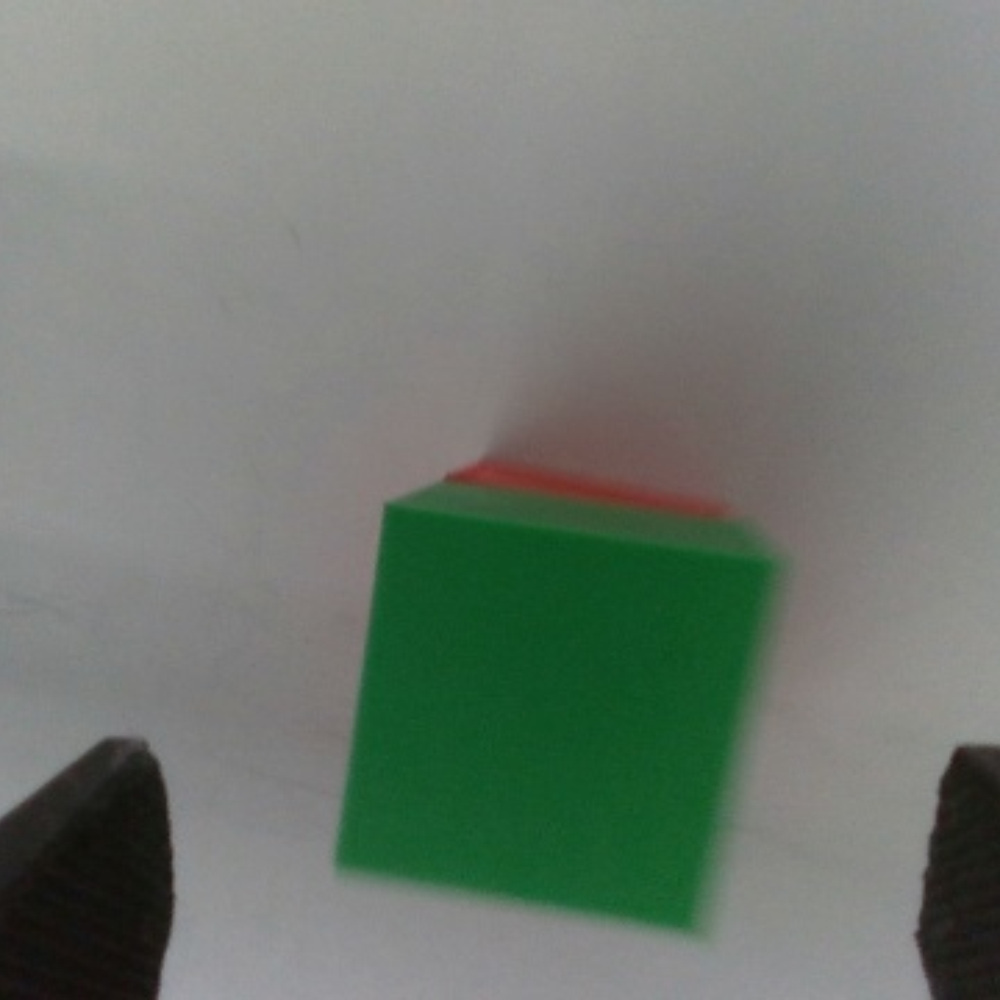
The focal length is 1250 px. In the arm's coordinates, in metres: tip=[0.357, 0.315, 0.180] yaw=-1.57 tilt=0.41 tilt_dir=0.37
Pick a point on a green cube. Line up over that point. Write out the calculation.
Green cube: at (568, 609)
Where the gripper would land: (589, 740)
Error right in the image ≈ -0.002 m
Error up in the image ≈ 0.018 m
Image right, in the arm's axes = (cos(yaw), sin(yaw)) = (cos(-1.57), sin(-1.57)) = (0.001, -1.000)
Image up, in the arm's axes = (-sin(yaw), cos(yaw)) = (1.000, 0.001)
Move = error right · image right + error up · image up = -0.002 · (0.001, -1.000) + 0.018 · (1.000, 0.001) = (0.018, 0.002) m
New position = tip + move = (0.357, 0.315) + (0.018, 0.002) = (0.375, 0.317) m
Length of the move = √(0.018² + 0.002²) = 0.018 m
Already lined up (within 0.02 m)? 0.018 < 0.02, so yes
